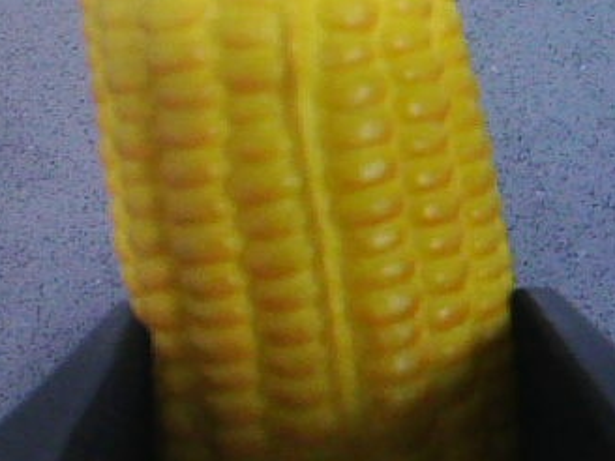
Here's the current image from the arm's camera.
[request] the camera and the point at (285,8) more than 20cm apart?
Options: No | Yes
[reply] No
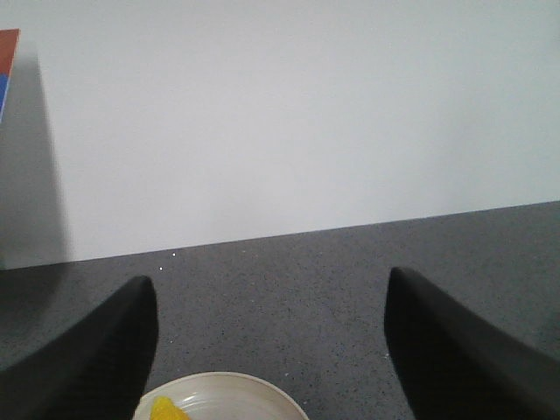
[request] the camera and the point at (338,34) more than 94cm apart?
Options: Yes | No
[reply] No
